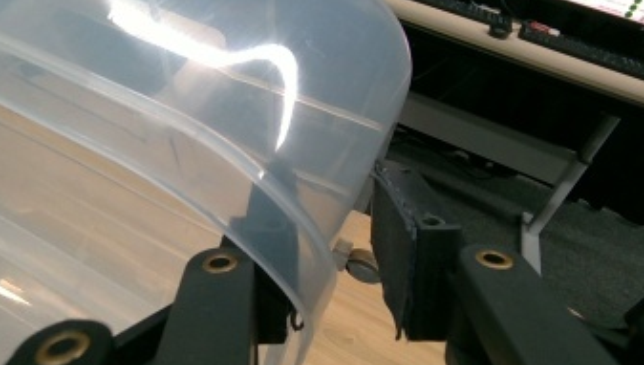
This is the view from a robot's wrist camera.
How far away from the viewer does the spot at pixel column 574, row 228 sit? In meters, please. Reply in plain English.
The distance from the camera to the spot at pixel column 574, row 228 is 1.888 m.
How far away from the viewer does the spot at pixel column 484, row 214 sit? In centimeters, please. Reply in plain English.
The z-distance from the camera to the spot at pixel column 484, row 214 is 176.7 cm.
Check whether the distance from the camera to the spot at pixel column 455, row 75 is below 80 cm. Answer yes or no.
no
